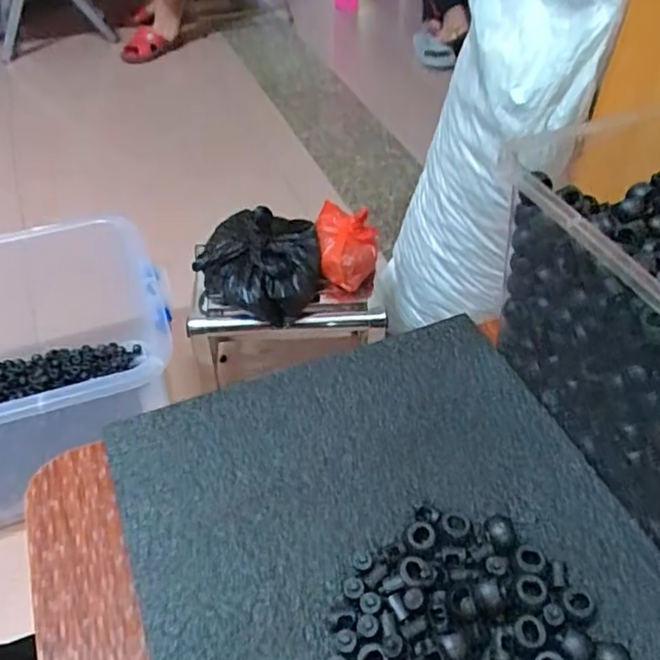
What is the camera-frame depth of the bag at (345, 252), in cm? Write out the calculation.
Edge pixels: (336, 204), (349, 293)
Real size parallel to the image plane ~ 13.9 cm
Size in pixels = sqrt((349 - 336)**2 + (293 - 204)**2) = 90 px
Focal length ~ 610 px
Distance = focal length * real size / size in pixels = 610 * 13.9 / 90 = 94.2 cm
